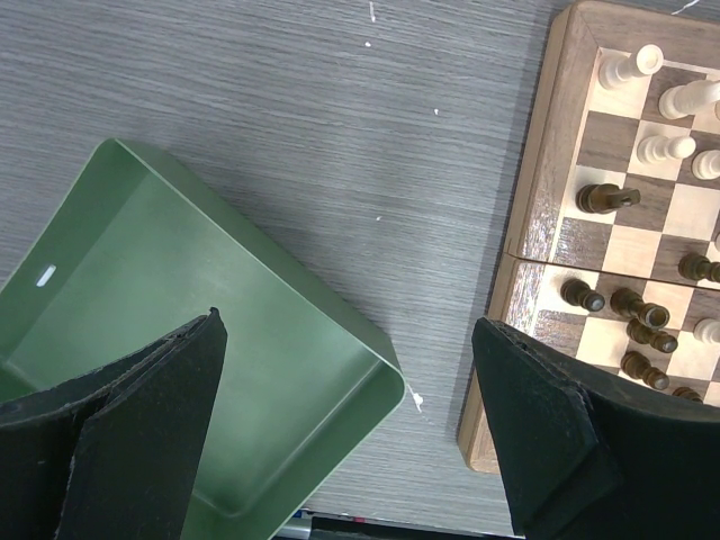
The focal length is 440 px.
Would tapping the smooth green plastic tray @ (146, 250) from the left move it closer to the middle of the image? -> yes
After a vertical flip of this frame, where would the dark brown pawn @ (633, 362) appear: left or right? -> right
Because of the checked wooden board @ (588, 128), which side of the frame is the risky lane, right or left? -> right
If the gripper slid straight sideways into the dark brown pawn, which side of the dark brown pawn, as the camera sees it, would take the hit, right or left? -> left
